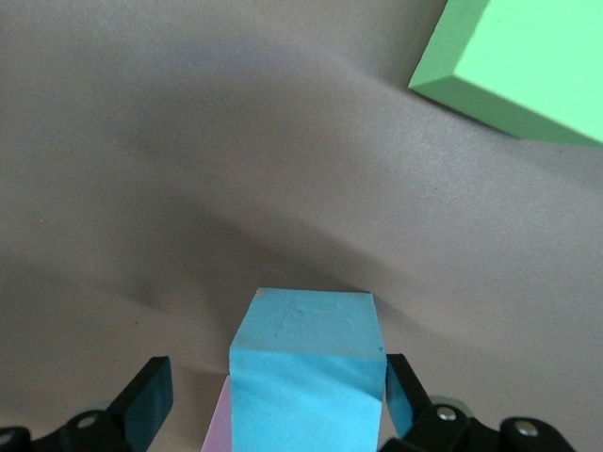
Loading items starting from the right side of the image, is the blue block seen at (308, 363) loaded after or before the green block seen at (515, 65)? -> After
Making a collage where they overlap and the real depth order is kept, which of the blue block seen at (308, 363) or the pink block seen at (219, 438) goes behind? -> The pink block
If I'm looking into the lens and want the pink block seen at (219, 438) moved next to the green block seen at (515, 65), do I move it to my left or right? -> Left
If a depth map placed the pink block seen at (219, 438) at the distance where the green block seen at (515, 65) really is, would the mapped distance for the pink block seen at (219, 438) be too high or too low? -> Too low
